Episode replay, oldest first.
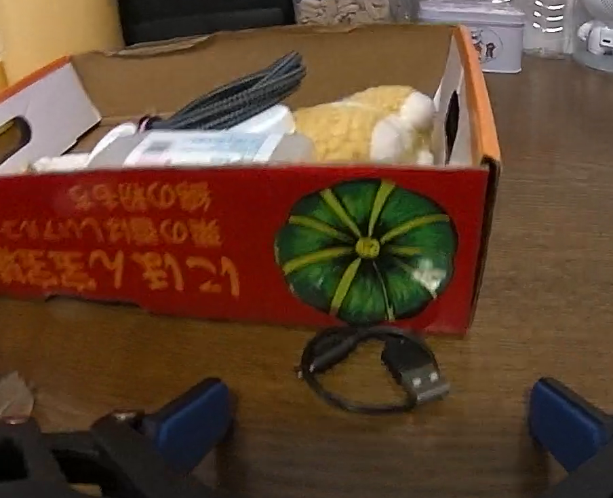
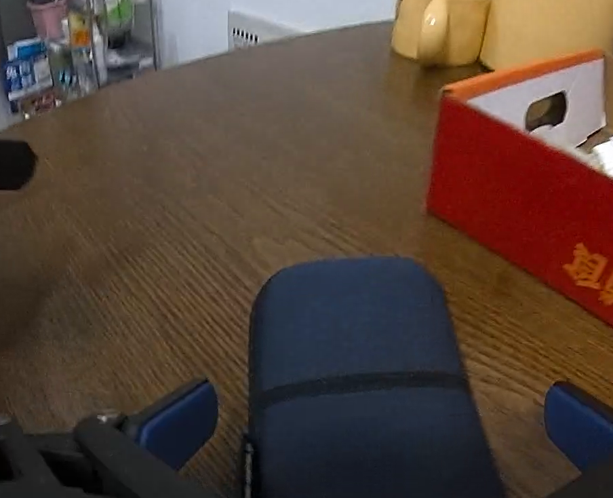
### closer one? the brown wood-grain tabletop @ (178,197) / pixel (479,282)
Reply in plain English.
pixel (479,282)

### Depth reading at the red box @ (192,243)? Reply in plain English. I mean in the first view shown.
Depth: 17.5 cm.

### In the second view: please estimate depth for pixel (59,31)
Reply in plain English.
It's roughly 191.2 cm from the lens.

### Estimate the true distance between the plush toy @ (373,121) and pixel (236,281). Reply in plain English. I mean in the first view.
Looks like 8.6 cm.

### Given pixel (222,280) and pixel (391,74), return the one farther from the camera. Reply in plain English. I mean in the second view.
Pixel (391,74) is the more distant one.

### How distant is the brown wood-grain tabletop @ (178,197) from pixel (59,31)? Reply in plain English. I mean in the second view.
About 214.9 cm.

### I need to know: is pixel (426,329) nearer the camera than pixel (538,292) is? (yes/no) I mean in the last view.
Yes

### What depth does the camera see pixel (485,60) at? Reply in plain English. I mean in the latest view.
I'd estimate 47.4 cm.

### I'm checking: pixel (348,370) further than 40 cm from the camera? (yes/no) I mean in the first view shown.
No

